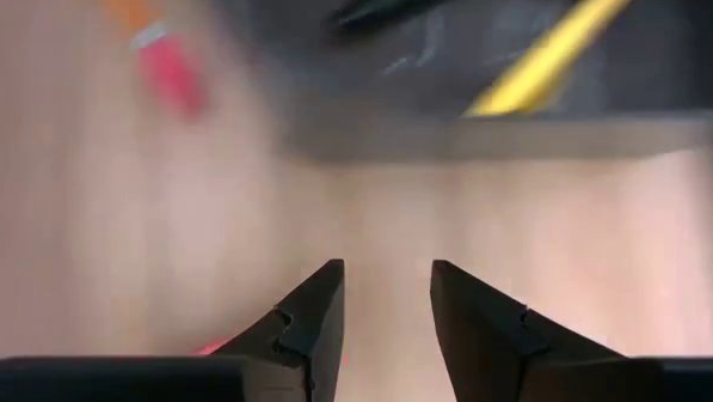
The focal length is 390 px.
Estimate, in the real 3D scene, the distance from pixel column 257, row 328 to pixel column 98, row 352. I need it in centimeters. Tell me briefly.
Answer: About 8.4 cm apart.
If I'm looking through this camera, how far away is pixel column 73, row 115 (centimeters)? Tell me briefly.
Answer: Roughly 12.5 cm from the viewpoint.
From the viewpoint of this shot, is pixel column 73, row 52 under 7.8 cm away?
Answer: no
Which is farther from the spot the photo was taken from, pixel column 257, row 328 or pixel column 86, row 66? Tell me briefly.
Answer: Probably pixel column 86, row 66.
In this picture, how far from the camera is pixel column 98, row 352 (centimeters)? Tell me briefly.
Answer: I'd say 11.7 cm.
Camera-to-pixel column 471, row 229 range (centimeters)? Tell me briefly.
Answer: Maybe 14.4 cm.
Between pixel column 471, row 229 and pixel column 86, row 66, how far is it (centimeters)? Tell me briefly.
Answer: 14.4 cm or so.
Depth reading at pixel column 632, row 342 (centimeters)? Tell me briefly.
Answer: About 15.0 cm from the camera.
